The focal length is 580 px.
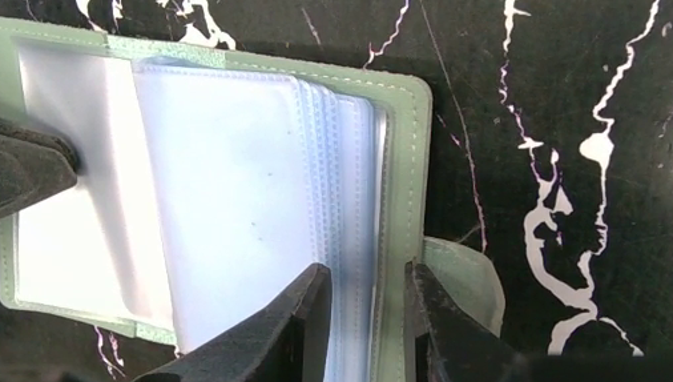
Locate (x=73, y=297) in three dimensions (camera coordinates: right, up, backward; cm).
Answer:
(-9.7, -4.0, -22.4)

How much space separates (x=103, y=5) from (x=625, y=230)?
0.159 metres

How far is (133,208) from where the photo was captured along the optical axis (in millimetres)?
195

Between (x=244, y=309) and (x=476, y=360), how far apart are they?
10.7 cm

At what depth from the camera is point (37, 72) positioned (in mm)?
198

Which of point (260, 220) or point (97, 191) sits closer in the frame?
point (260, 220)

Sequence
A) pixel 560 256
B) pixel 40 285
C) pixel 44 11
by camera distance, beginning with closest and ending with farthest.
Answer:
pixel 560 256 → pixel 44 11 → pixel 40 285

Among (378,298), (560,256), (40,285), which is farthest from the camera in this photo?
(40,285)

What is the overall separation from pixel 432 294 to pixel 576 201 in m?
0.044

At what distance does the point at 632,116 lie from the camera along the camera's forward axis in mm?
120

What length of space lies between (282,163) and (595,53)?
80 millimetres

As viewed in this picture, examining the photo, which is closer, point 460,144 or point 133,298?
point 460,144

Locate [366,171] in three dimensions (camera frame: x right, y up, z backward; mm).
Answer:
(8, 5, -145)

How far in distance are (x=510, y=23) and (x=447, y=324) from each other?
6.9 cm

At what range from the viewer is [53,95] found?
0.198 m

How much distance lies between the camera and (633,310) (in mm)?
132

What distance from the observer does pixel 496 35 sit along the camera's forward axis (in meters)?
0.128

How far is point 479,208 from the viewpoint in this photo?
14.3 centimetres

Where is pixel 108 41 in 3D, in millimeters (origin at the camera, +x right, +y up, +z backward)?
(-67, 44, -180)

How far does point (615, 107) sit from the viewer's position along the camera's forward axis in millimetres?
121

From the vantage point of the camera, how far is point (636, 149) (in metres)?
0.121

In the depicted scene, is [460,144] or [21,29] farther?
[21,29]

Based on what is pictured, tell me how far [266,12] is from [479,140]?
0.065m
